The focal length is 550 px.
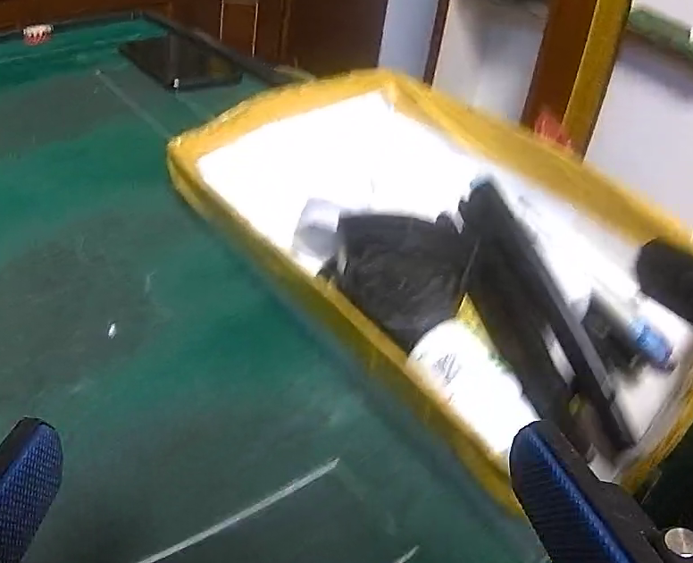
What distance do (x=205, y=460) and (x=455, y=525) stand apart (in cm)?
9.5

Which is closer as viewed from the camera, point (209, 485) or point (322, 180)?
point (209, 485)

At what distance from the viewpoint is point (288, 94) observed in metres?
0.34

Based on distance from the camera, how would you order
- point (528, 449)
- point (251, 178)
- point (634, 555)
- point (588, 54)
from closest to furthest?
point (634, 555)
point (528, 449)
point (251, 178)
point (588, 54)

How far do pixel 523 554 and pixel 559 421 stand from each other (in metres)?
0.05

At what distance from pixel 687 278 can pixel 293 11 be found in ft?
4.89

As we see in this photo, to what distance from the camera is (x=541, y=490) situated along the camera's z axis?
0.10 metres

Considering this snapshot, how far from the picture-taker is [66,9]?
1093 mm

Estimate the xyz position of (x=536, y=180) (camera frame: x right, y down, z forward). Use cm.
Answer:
(12.3, -6.4, 33.4)

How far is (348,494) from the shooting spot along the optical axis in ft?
0.62

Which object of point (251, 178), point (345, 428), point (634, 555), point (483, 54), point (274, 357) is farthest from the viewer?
point (483, 54)

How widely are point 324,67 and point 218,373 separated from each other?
1.53m

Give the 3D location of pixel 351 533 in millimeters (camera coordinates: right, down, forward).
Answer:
(3, 88, 177)

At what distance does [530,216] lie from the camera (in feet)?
1.09

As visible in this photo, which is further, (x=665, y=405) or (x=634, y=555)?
(x=665, y=405)

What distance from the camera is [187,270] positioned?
0.27m

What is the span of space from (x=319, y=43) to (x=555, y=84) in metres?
0.71

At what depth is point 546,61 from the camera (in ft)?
3.76

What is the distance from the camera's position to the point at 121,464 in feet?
0.59

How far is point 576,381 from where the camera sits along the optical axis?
0.702ft

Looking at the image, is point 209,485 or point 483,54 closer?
point 209,485

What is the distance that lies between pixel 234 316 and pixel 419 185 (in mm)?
162

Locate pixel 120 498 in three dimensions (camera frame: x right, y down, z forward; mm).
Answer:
(-77, 77, 169)
